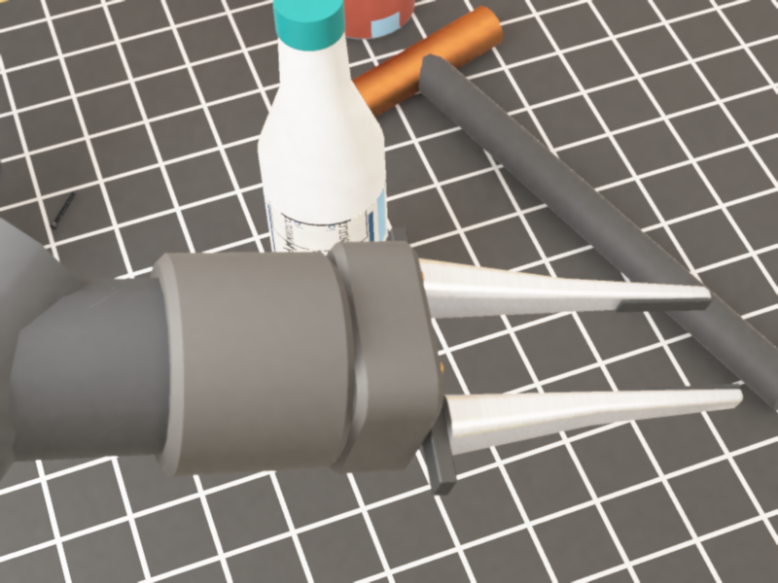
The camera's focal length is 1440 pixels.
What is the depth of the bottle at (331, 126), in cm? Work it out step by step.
Physical span ≈ 5.3 cm
Edges: (263, 129), (377, 124)
Span in the image = sqrt((377 - 263)^2 + (129 - 124)^2) = 114 px
Distance from the camera = focal length * physical span / span in the image = 1440 * 5.3 / 114 = 66.9 cm
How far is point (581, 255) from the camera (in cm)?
81.3
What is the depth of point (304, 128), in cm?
64.6
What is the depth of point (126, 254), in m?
0.821
